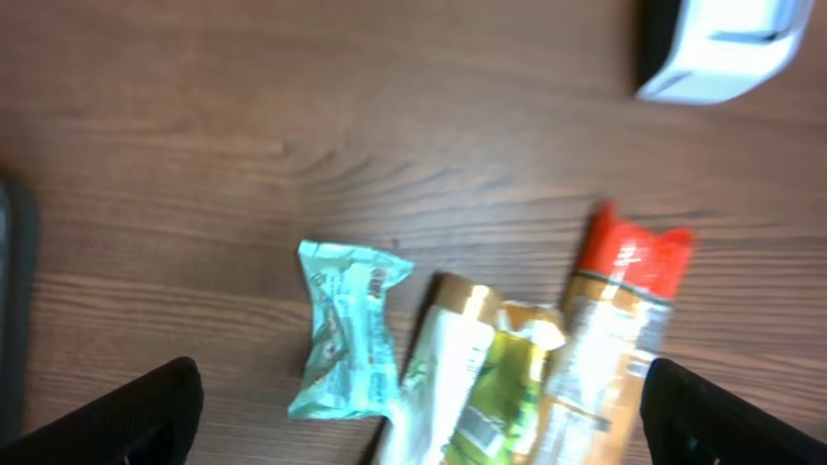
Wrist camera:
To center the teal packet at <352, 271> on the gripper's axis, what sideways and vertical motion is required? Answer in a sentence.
Shift 4.5 cm left and 8.6 cm down.
